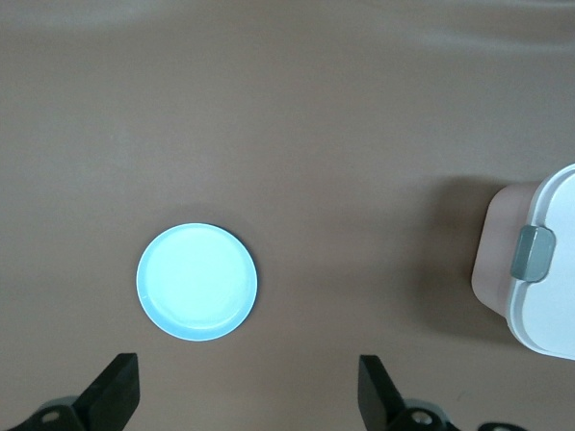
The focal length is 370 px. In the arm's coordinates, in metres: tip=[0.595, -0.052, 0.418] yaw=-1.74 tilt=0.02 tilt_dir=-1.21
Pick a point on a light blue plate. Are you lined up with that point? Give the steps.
Light blue plate: pixel (196, 279)
Going straight down, the gripper lands at: (261, 253)
Gap right in the image ≈ -0.103 m
Gap up in the image ≈ -0.039 m
Image right, in the arm's axes = (cos(yaw), sin(yaw)) = (cos(-1.74), sin(-1.74)) = (-0.168, -0.986)
Image up, in the arm's axes = (-sin(yaw), cos(yaw)) = (0.986, -0.168)
Move = gap right × image right + gap up × image up = -0.103 × (-0.168, -0.986) + (-0.039) × (0.986, -0.168) = (-0.021, 0.108) m
Goal = tip + move = (0.595, -0.052) + (-0.021, 0.108) = (0.574, 0.056) m
Distance to move = √((-0.021)² + 0.108²) = 0.110 m
Lined up (within 0.02 m)? 0.110 ≥ 0.02, so no
